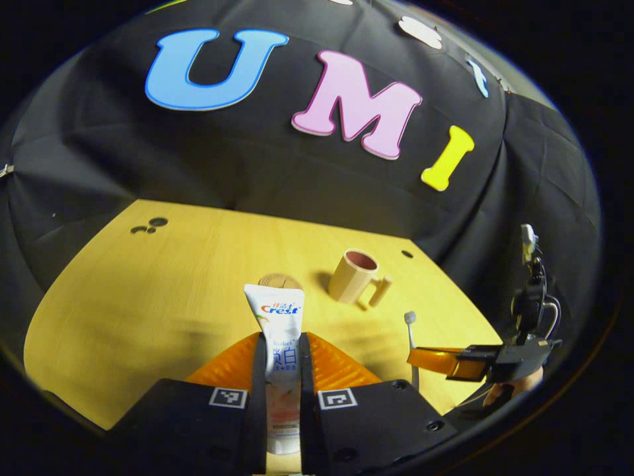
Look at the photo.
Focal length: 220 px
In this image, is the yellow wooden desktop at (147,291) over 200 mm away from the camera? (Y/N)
Y.
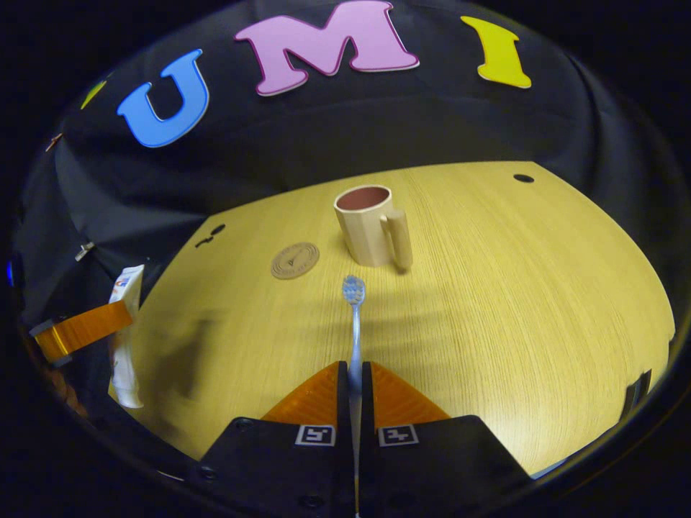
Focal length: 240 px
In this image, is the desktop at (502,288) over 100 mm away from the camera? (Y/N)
Y.
